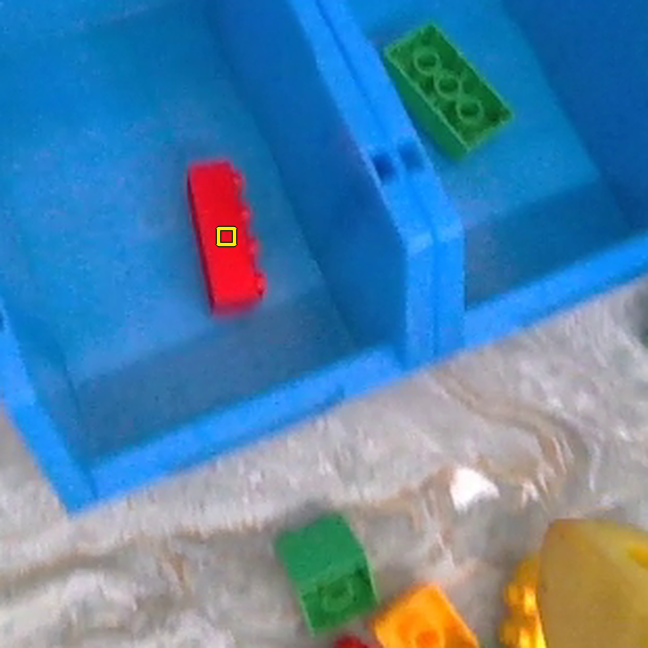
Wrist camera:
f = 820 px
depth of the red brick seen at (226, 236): 35.6 centimeters
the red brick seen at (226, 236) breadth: 2.5 centimeters
